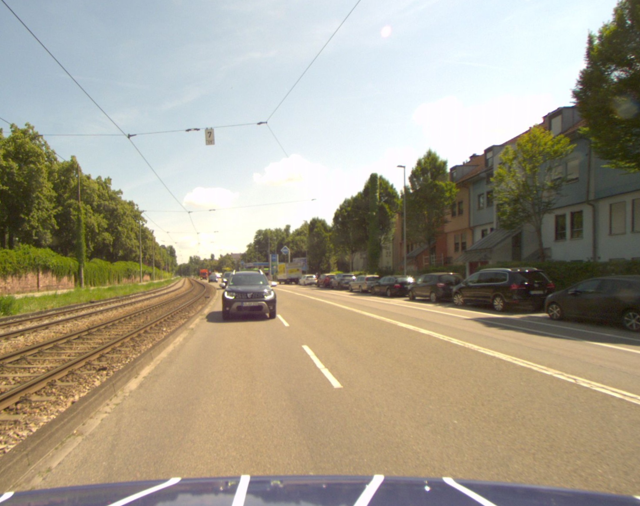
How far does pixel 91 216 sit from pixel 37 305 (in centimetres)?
3390

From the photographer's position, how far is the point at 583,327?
45.6ft

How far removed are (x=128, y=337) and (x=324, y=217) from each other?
2186 inches

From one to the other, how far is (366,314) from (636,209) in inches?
568

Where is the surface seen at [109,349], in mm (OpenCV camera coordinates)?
(-4263, 1947, 7184)

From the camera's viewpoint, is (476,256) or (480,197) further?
(480,197)

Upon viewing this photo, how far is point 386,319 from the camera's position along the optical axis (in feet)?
44.2

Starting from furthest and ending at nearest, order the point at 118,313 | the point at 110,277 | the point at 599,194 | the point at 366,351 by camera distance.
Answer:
the point at 110,277 > the point at 599,194 > the point at 118,313 > the point at 366,351

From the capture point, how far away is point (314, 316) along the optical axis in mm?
14433

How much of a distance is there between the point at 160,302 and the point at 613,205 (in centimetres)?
2403

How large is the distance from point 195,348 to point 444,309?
1356cm

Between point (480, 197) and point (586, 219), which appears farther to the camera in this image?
point (480, 197)

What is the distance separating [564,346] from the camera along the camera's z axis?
969cm

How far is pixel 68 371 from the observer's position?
6.16 metres

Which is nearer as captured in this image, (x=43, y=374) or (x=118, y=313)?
(x=43, y=374)

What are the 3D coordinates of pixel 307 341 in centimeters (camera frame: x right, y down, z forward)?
(-38, 209, 924)

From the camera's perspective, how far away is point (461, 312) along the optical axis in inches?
705

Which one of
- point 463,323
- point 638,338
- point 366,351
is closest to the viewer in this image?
point 366,351

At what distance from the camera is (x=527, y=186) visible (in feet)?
74.0

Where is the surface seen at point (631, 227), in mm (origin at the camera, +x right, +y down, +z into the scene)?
(13893, -1027, 21450)

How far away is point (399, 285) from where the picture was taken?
27.9 m

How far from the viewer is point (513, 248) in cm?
2687

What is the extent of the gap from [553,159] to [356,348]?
19.0m
